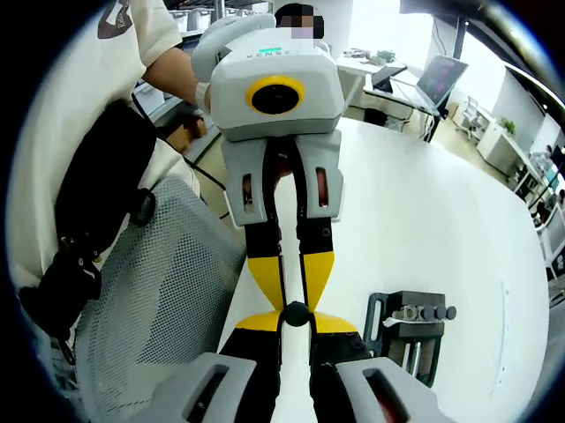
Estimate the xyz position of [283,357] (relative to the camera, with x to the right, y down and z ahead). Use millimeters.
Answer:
(-9, 165, 189)

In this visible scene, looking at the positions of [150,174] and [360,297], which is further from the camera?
[360,297]

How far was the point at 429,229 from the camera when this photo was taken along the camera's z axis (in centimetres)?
28.4

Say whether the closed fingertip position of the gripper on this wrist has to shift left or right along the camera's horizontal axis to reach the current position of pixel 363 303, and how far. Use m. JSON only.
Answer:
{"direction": "right", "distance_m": 0.094}

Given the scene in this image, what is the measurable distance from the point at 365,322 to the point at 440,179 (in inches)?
16.27

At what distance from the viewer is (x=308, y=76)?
6.5 centimetres

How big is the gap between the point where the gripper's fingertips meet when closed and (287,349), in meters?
0.117

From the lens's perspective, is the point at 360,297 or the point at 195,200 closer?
the point at 195,200

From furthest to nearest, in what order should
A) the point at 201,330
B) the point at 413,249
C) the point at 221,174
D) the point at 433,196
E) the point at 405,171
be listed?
1. the point at 221,174
2. the point at 405,171
3. the point at 433,196
4. the point at 413,249
5. the point at 201,330

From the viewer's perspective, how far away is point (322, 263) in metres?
0.116

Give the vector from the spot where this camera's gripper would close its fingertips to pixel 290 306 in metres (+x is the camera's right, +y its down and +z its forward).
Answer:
(-0.004, -0.007, -0.010)

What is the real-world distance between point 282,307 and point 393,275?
0.205 m

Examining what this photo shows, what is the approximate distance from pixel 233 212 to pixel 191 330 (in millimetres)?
199

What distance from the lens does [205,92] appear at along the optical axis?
145 millimetres

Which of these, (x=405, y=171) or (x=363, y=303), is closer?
(x=363, y=303)

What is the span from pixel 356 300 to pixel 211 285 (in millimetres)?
200

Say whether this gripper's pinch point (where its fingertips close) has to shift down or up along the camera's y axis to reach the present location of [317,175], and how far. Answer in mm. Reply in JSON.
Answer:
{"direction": "up", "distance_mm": 94}

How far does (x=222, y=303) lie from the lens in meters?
0.251

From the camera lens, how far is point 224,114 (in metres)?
0.083

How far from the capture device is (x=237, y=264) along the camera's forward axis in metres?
0.271

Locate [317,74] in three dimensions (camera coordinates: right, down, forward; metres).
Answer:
(0.012, -0.067, 0.064)

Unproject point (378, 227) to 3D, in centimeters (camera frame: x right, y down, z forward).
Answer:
(14.6, 0.7, 28.8)

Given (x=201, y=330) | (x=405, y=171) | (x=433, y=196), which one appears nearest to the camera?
(x=201, y=330)

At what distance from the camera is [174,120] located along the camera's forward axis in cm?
121.5

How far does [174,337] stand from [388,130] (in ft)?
2.322

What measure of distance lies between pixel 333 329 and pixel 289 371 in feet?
0.527

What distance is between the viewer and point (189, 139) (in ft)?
4.620
